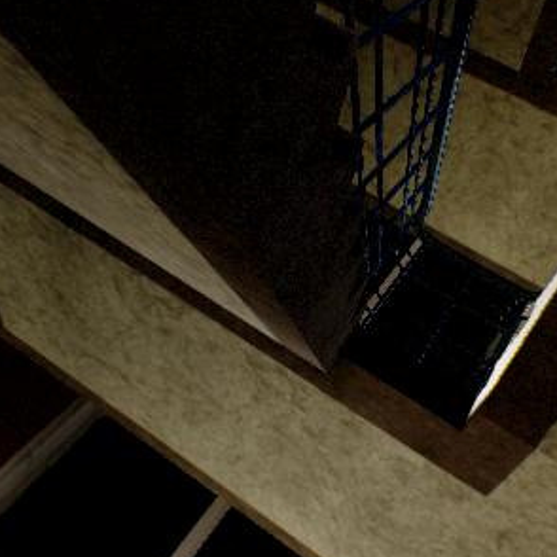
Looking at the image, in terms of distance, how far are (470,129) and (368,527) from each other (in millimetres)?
3651

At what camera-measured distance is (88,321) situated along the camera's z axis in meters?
3.84

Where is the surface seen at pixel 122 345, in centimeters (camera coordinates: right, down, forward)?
(-94, 41, 378)

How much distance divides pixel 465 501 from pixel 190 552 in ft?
7.35

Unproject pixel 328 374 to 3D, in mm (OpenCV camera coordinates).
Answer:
(236, 435, 2725)

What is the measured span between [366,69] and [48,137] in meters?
4.94

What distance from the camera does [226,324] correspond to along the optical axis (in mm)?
2970

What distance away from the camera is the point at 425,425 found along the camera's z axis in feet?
8.34

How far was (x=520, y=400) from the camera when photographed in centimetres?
225

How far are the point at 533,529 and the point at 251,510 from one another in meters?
2.13

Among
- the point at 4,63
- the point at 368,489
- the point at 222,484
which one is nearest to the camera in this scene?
the point at 4,63

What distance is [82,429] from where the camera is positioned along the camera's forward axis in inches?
185

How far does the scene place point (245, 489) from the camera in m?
4.01

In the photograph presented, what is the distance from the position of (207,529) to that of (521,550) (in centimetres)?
234

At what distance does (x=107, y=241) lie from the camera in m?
3.15

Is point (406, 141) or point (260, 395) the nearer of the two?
point (406, 141)

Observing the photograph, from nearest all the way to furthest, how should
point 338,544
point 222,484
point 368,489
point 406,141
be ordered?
point 406,141
point 368,489
point 338,544
point 222,484

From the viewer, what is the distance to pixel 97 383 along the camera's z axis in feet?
14.3

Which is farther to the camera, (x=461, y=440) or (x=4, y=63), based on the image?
(x=461, y=440)

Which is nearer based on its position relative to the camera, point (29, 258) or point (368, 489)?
point (368, 489)

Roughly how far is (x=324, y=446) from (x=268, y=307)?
5.58 feet

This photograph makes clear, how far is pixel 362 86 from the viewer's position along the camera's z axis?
5.80 metres

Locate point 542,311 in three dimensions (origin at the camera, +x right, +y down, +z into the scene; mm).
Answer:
(983, 125, 2178)
